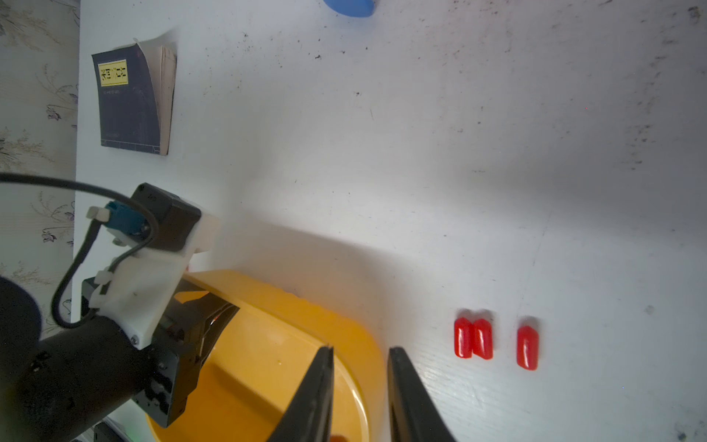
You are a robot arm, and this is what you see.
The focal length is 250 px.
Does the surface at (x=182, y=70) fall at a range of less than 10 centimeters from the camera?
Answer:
No
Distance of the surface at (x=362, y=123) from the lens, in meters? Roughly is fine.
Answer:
It's roughly 0.21 meters from the lens.
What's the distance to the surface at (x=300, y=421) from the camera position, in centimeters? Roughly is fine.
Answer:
It's about 6 centimeters away.
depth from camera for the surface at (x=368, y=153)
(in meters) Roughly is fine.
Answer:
I'd estimate 0.21 meters.
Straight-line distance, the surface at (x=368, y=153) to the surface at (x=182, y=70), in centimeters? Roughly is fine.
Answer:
Best guess: 29 centimeters.
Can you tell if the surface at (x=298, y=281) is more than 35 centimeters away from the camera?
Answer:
No
